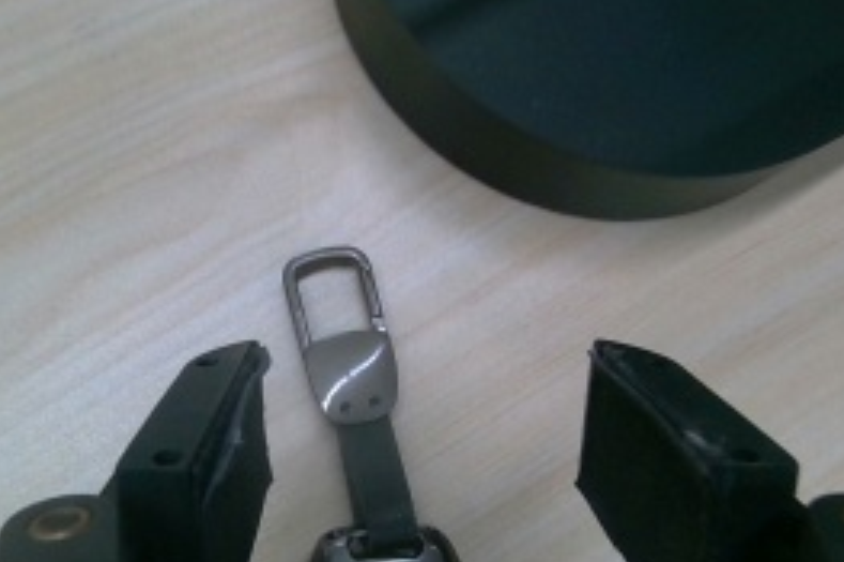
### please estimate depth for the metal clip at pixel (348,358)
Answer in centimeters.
~16.0 cm

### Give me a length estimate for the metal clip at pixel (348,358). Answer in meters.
~0.043 m

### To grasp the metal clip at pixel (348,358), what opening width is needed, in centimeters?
~2.1 cm

